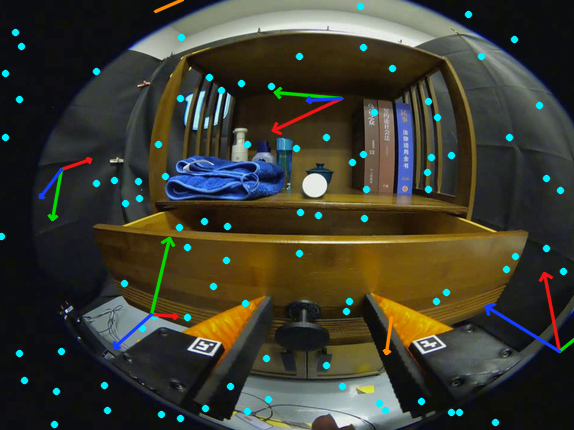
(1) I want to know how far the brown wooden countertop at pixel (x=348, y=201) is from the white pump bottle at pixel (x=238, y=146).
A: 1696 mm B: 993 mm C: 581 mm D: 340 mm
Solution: D
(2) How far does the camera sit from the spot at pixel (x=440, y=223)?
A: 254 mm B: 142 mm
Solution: A
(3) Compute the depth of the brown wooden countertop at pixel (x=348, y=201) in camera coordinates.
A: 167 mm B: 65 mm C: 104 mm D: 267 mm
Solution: D
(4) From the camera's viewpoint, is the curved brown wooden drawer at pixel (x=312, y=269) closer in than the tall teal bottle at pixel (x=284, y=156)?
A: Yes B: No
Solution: A
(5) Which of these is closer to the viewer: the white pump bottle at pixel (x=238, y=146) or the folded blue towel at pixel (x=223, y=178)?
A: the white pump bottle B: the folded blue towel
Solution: B
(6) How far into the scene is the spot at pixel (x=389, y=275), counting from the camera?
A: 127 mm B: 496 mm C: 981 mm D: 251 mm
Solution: A
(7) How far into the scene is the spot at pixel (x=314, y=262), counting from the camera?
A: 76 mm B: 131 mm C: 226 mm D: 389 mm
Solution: B
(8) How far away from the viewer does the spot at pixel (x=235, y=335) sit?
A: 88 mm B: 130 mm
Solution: A
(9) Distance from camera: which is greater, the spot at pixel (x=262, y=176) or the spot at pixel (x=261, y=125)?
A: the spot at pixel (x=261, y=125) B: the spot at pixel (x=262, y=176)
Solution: A
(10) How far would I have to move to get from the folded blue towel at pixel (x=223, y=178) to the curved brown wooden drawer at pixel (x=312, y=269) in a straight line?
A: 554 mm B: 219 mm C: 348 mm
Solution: B
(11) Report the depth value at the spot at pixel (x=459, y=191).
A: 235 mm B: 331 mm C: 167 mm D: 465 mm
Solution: A
